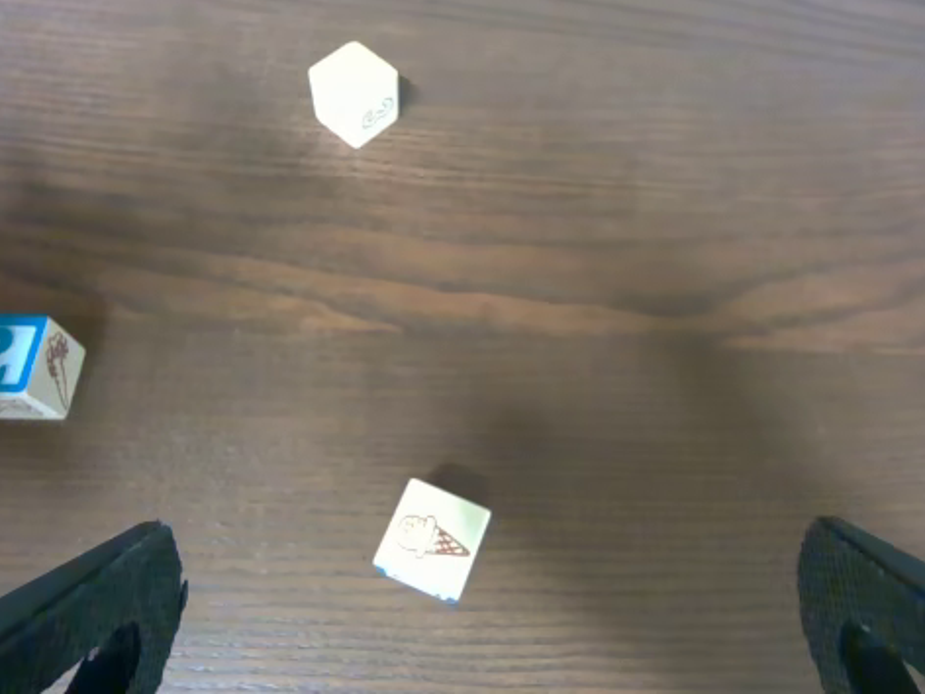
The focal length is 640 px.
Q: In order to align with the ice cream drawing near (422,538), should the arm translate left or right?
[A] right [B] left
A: [B]
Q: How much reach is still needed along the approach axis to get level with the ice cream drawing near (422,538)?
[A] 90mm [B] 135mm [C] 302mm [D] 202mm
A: [A]
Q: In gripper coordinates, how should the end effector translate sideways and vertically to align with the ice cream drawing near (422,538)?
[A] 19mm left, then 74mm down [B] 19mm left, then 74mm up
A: [A]
